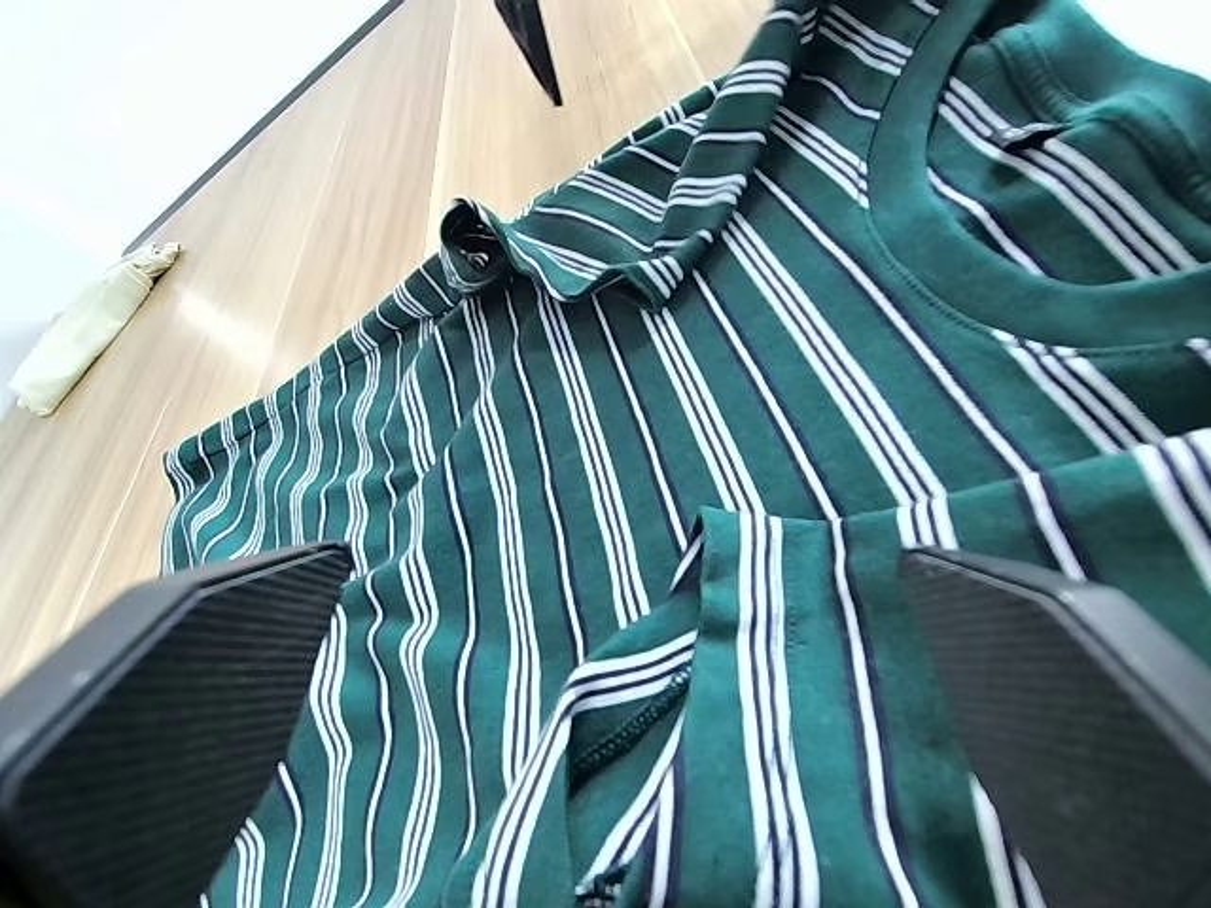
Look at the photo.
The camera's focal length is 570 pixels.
Please estimate the real-world length of the small cream cloth at pixel (x=89, y=322), taking its longest visible dimension. Use m.
=> 0.206m end to end.
closer one? the striped cloth at pixel (x=867, y=307) / the small cream cloth at pixel (x=89, y=322)
=> Should be the striped cloth.
